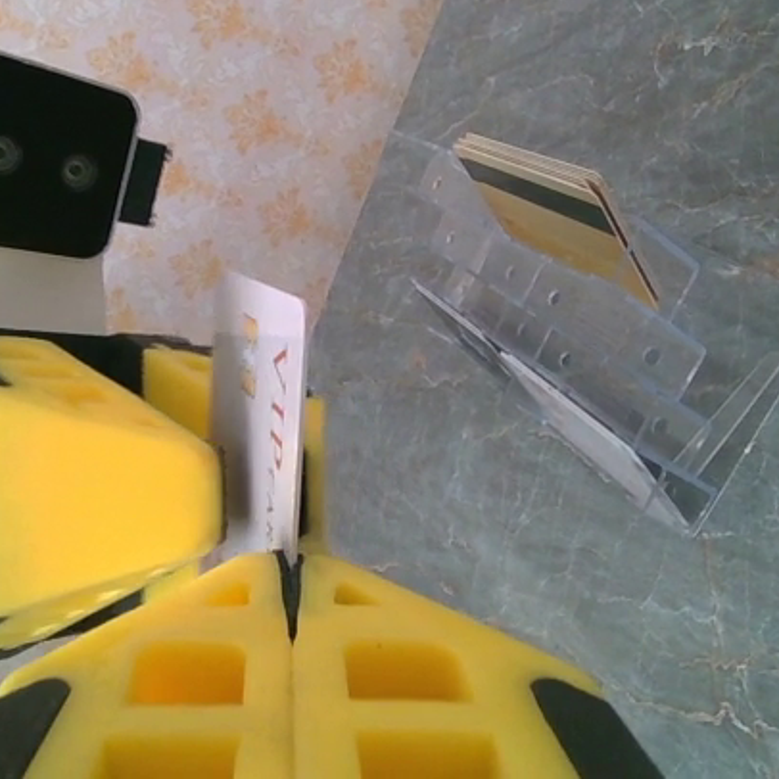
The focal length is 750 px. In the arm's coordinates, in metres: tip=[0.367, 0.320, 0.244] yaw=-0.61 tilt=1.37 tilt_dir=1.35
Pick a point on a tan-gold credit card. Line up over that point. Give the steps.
Tan-gold credit card: pixel (549, 213)
Going straight down, the gripper lands: right of the picture
Error right in the picture ≈ -0.036 m
Error up in the picture ≈ 0.163 m
Picture right, in the arm's axes = (cos(yaw), sin(yaw)) = (cos(-0.61), sin(-0.61)) = (0.820, -0.573)
Picture up, in the arm's axes = (-sin(yaw), cos(yaw)) = (0.573, 0.820)
Move = error right × picture right + error up × picture up = -0.036 × (0.820, -0.573) + 0.163 × (0.573, 0.820) = (0.064, 0.154) m
Target = tip + move = (0.367, 0.320) + (0.064, 0.154) = (0.431, 0.474) m
Length of the move = √(0.064² + 0.154²) = 0.167 m
Already lined up (within 0.02 m)? 0.167 ≥ 0.02, so no
